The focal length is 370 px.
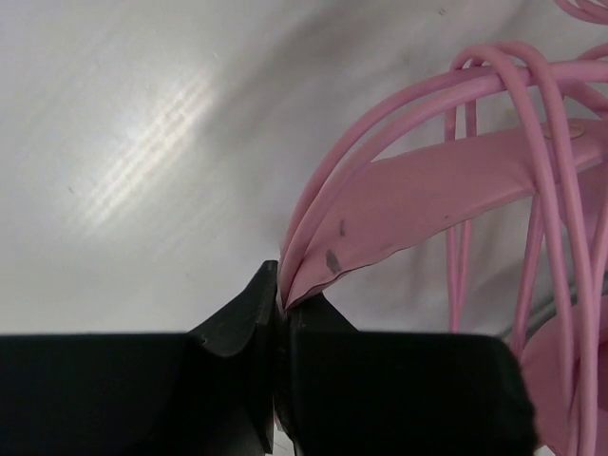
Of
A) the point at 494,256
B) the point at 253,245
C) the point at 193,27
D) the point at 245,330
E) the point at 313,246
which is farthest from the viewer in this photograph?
the point at 494,256

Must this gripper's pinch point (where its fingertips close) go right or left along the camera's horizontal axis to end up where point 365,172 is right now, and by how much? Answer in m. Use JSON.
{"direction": "right", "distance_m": 0.025}

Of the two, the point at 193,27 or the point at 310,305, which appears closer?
the point at 310,305

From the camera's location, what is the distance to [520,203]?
0.219m

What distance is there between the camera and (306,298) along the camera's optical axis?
0.103m

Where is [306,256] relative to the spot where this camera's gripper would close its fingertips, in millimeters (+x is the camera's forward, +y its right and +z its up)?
(-42, 7, 9)

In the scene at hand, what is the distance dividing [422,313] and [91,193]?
202mm

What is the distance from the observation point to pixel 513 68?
0.097 meters

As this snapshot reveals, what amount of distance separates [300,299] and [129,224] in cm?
12.6

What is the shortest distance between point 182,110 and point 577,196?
0.155 m

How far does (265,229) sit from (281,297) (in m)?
0.096

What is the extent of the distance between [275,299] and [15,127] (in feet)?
0.485

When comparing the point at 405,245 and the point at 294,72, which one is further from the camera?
the point at 294,72

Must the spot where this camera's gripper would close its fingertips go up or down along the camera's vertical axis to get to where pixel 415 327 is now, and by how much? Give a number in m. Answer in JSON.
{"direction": "down", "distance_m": 0.046}

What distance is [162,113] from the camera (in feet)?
0.560

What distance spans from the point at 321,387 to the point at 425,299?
221mm

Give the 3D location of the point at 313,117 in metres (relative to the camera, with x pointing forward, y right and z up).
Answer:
(0.182, 0.005, 0.056)

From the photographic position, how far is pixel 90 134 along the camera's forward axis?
0.556ft

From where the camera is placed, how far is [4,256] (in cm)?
18.5

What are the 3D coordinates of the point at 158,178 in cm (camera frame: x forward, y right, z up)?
(18.2, -7.1, 2.6)

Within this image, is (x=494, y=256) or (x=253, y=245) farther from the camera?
(x=494, y=256)

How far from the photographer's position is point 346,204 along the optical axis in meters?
0.111

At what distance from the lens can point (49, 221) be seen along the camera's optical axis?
18.2 cm

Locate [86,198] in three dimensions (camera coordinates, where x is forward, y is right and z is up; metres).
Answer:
(0.180, -0.106, 0.016)

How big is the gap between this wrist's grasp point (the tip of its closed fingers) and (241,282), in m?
0.070

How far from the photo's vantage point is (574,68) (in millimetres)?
105

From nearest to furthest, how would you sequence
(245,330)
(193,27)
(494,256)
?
(245,330) < (193,27) < (494,256)
